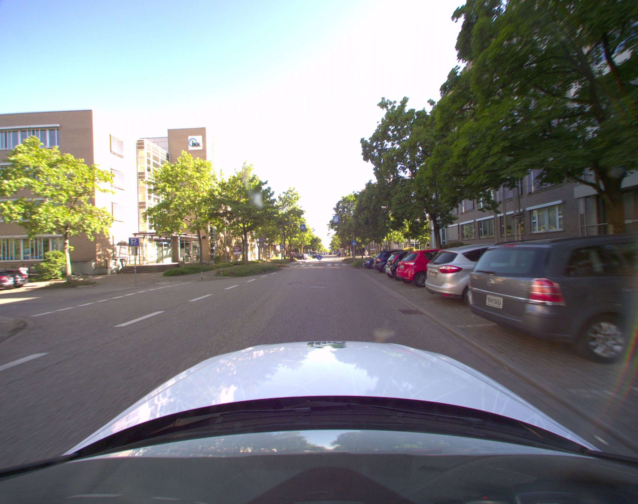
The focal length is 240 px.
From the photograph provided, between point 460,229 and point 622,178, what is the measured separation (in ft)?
90.4

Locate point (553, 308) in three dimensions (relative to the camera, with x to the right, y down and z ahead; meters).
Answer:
(2.97, 0.74, 3.08)

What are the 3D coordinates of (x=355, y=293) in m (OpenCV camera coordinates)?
(1.17, 1.55, 8.67)

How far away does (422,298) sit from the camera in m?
7.45

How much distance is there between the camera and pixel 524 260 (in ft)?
11.3

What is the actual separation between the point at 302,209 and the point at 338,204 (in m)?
7.49

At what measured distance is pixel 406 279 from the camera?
10077mm

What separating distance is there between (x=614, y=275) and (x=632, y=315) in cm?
51

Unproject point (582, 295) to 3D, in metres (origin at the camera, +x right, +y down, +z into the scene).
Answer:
(3.31, 0.57, 3.06)

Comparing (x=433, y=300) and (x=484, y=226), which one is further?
(x=484, y=226)

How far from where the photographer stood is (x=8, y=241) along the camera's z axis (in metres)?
24.7

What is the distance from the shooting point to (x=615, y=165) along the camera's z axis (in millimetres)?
5747

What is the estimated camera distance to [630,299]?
3039 millimetres

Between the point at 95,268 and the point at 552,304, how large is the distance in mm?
31608

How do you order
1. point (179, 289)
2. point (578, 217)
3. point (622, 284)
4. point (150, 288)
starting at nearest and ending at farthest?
point (622, 284)
point (179, 289)
point (150, 288)
point (578, 217)

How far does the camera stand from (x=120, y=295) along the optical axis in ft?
36.9

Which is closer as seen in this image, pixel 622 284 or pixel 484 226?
pixel 622 284

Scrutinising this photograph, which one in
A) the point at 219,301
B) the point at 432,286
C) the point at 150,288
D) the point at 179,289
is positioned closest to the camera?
the point at 432,286

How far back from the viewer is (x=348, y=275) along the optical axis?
15.7 m

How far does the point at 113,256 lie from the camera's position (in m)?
26.0

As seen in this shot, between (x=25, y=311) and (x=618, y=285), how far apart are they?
15.6 meters

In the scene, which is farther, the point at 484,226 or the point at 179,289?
the point at 484,226

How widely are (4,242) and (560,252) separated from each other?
42.1m
